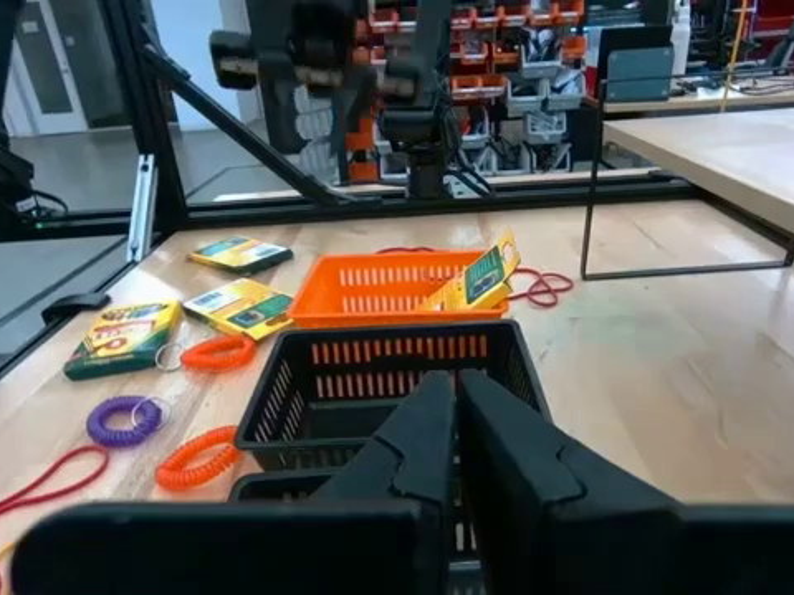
Are the fingertips left or right of the purple coil at pixel 116,438 from this viewpoint?
right

What's the horizontal direction, as seen in this image, that the orange coil at pixel 177,478 should be moved to line up with the gripper?
right

would the gripper's fingertips end up short of the purple coil at pixel 116,438 after going 0.1 metres forward?
yes

With a forward move of 0.3 metres, do the fingertips end up beyond where they'd be level with the orange coil at pixel 177,478?
yes

